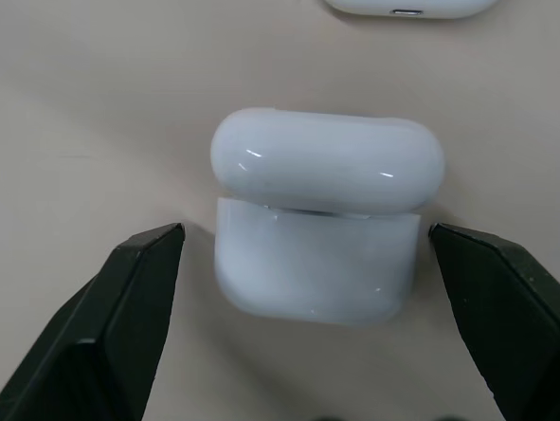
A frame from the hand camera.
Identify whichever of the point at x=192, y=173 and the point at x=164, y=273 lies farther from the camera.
The point at x=192, y=173, it's more distant.
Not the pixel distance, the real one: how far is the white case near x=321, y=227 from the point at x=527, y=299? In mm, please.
Estimated: 42 millimeters.
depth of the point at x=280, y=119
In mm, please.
79 millimeters.
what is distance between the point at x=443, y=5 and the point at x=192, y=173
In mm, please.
Somewhere around 75 millimeters.
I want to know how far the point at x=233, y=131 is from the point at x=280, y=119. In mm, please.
It comes to 10 millimeters.
